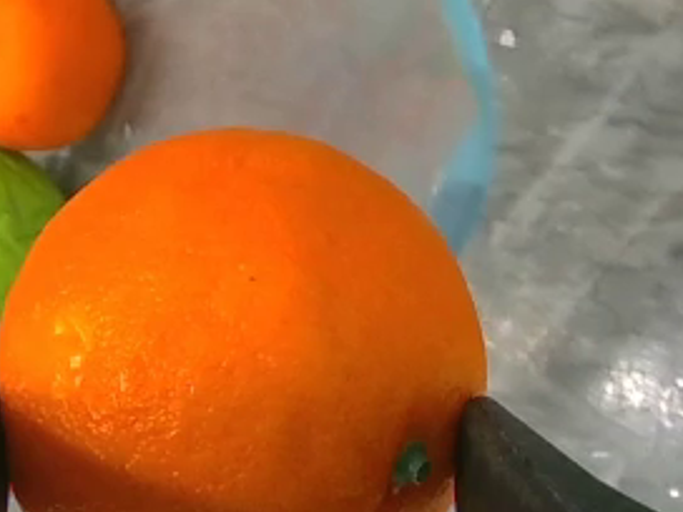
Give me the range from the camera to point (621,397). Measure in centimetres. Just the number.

28.4

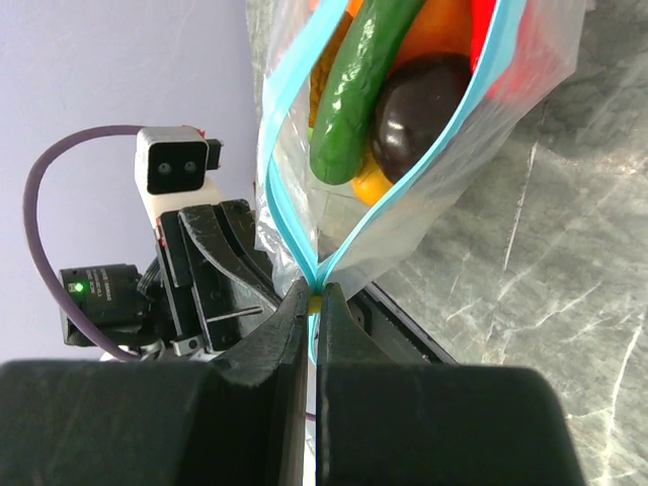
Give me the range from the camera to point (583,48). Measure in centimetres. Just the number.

18.2

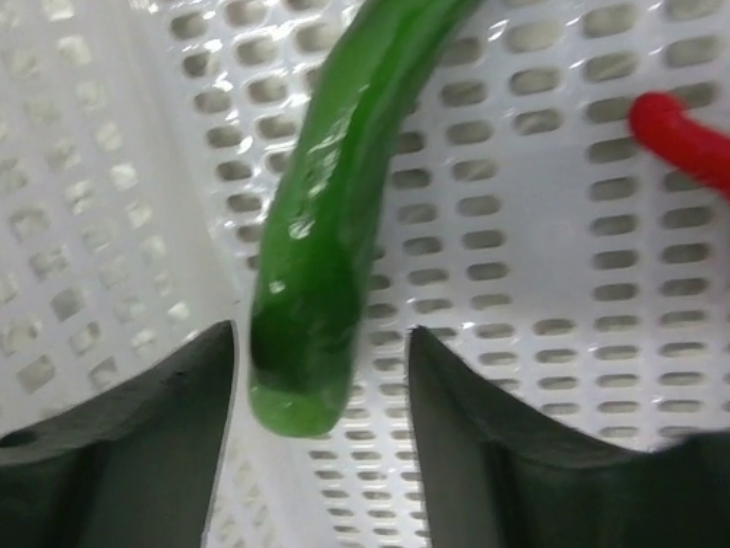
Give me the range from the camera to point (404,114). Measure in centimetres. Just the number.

12.4

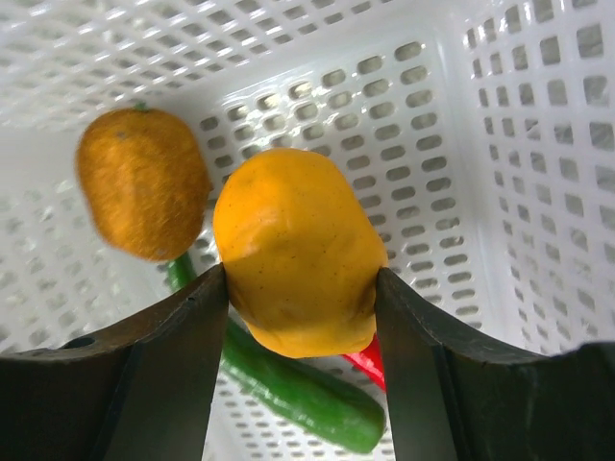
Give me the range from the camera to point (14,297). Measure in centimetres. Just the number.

17.0

